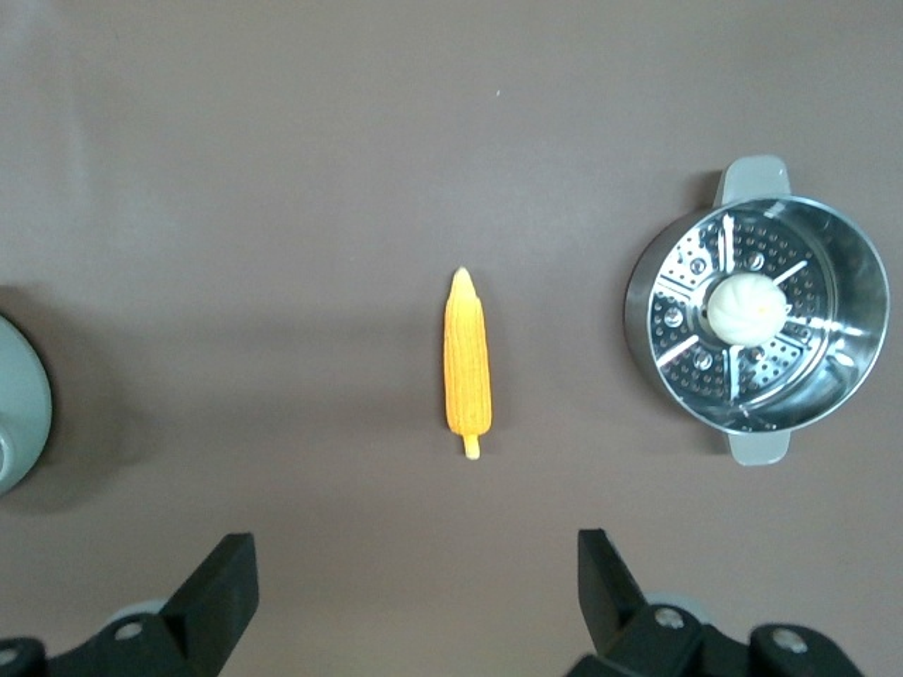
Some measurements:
The corn less wide than 20mm? (Y/N)

N

Tell me the actual length of the corn. Give it in millimeters. Number only.

213

Estimate the distance that separates the steamer at (833, 282) and the corn at (469, 373). Give it in millimeters. Number only.

401

